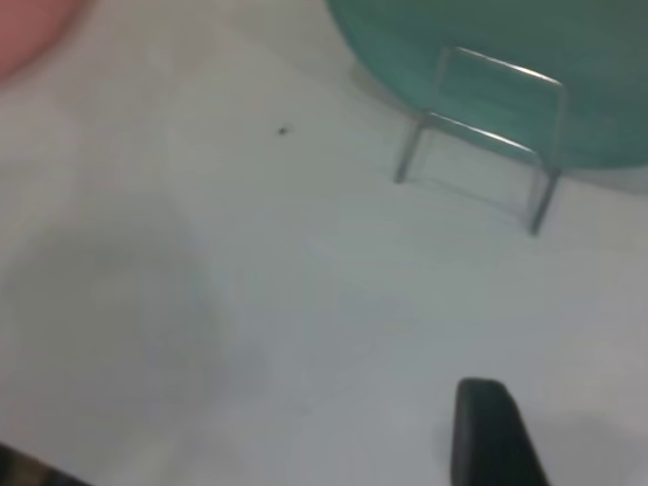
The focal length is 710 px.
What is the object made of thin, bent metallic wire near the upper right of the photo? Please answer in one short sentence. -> It is a small wire rack or stand.
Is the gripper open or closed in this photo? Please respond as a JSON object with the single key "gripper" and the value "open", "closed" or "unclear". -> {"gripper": "unclear"}
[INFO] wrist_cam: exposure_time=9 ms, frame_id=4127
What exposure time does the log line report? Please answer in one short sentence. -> The reported exposure time is 9 ms.
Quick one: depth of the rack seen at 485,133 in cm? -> 42.3
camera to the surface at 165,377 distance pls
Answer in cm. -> 42.0
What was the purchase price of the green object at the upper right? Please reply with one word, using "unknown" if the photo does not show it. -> Unknown
